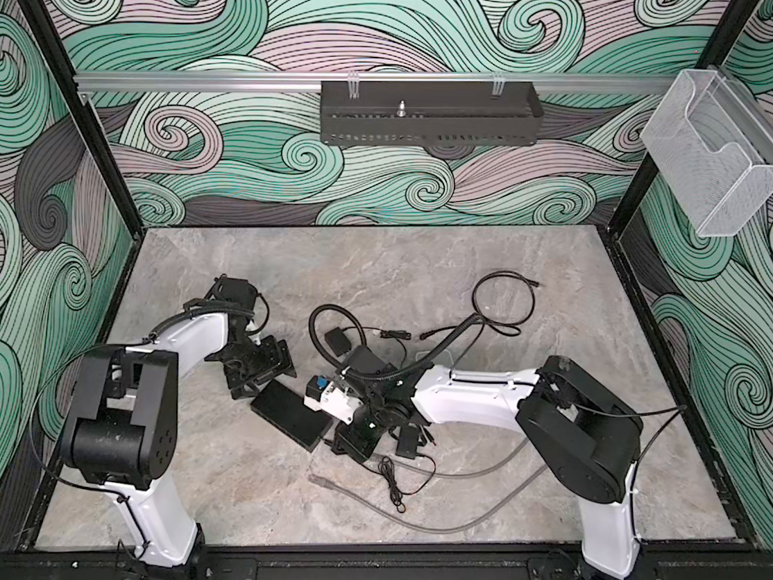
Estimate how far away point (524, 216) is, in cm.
127.0
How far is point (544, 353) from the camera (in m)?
1.021
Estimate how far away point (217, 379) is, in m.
0.987
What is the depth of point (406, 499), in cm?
83.6
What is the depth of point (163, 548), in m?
0.605
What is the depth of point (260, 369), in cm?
85.0
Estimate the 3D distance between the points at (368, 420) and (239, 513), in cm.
26.7
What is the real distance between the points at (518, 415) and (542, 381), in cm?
5.6
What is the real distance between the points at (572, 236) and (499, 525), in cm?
72.3
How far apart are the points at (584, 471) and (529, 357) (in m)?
0.538
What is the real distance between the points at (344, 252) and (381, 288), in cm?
13.9
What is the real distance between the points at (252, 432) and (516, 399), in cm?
54.0
